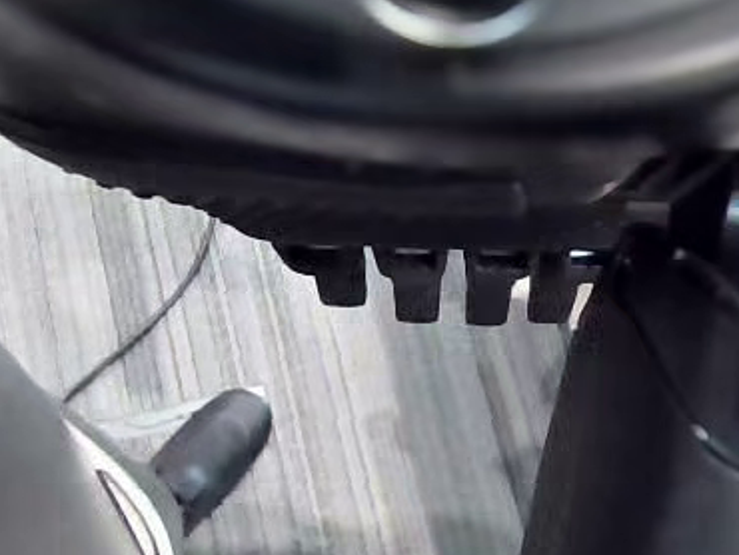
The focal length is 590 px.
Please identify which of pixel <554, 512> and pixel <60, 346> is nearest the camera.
pixel <554, 512>
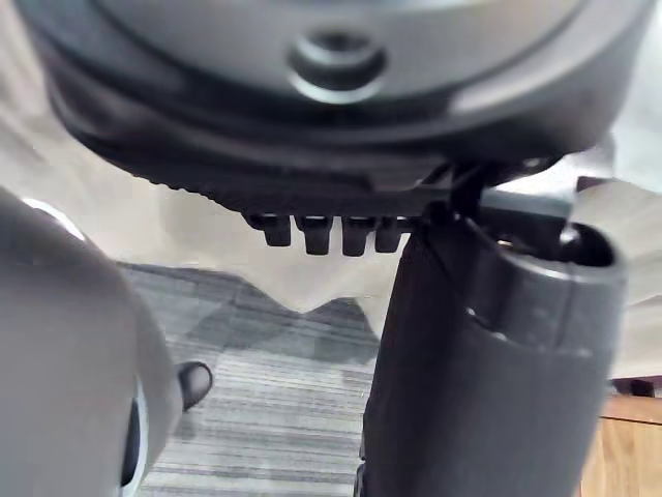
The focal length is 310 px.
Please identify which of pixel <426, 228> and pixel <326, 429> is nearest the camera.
pixel <426, 228>
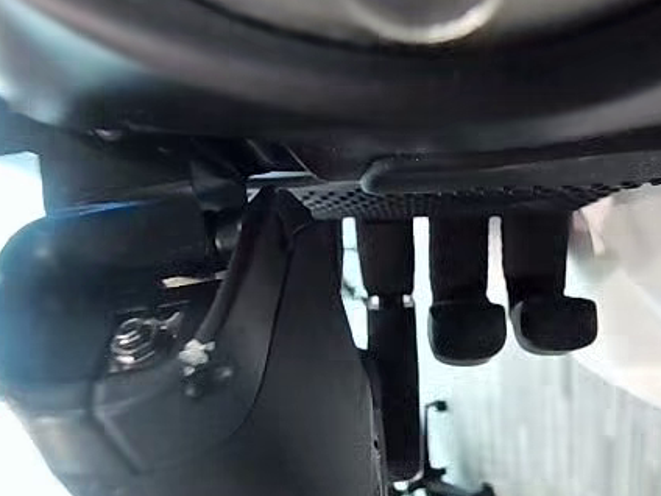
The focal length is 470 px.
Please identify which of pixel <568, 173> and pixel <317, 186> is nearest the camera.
pixel <568, 173>
